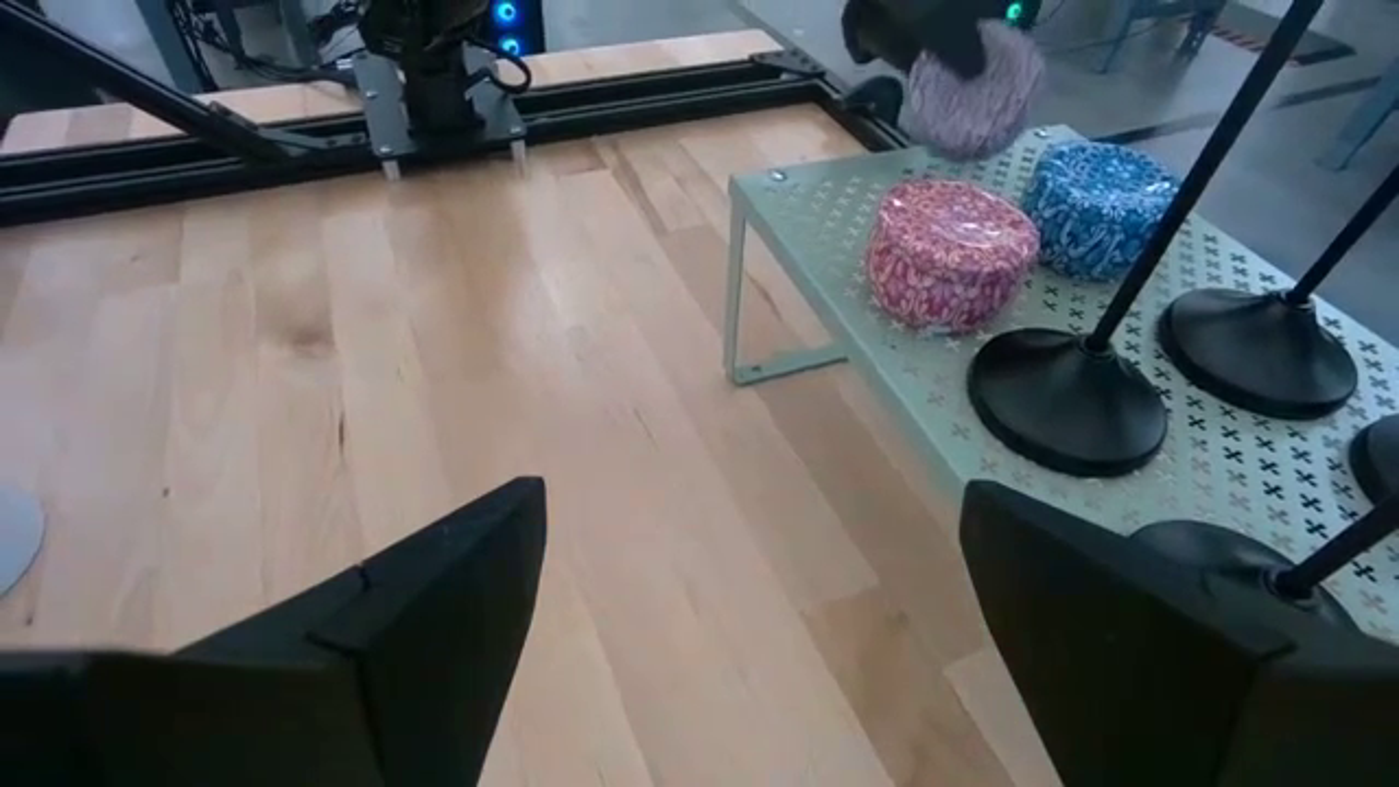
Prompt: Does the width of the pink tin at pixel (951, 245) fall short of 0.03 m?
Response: no

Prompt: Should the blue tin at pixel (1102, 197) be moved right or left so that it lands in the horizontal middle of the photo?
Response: left

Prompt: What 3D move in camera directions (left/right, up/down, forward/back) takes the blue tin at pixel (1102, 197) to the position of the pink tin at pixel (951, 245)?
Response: left 0.07 m, down 0.03 m, back 0.03 m

